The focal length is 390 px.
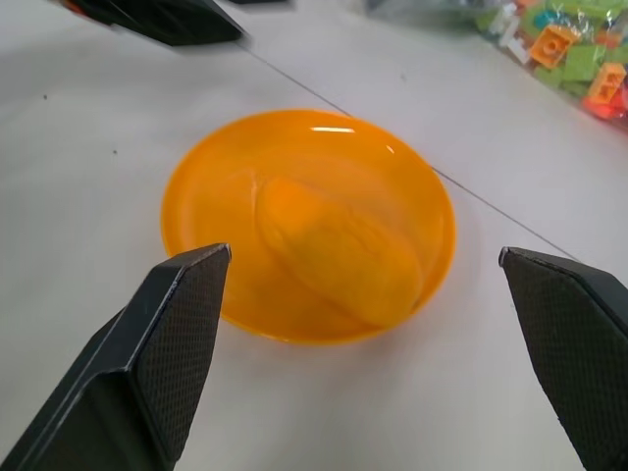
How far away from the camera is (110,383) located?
0.184 feet

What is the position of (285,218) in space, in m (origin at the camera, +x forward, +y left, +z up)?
(0.244, 0.015, 0.011)

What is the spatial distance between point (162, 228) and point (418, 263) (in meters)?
0.163

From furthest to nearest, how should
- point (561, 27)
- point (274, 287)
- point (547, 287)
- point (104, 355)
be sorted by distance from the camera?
1. point (561, 27)
2. point (274, 287)
3. point (547, 287)
4. point (104, 355)

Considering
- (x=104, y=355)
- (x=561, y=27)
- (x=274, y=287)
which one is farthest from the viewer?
(x=561, y=27)

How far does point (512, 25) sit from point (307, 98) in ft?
0.826

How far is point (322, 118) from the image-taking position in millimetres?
315

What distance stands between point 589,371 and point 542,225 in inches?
11.15

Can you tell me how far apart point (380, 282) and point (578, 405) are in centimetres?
15.3

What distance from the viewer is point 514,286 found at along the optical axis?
0.096 metres

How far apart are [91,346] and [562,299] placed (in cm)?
8.6

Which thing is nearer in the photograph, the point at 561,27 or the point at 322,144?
the point at 322,144

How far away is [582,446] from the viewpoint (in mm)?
70

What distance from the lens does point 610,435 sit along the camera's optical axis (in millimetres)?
64

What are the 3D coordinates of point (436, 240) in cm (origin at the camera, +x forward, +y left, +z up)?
(26.4, -8.7, -0.4)

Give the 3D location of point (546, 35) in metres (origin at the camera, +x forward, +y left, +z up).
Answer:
(0.400, -0.249, 0.210)

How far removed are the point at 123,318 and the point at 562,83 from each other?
48.6cm

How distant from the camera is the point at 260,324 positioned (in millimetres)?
212

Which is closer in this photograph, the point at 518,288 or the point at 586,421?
the point at 586,421

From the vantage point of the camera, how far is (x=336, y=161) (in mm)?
314

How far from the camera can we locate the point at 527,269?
0.293 feet

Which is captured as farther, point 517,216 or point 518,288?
point 517,216

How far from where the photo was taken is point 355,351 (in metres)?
0.219
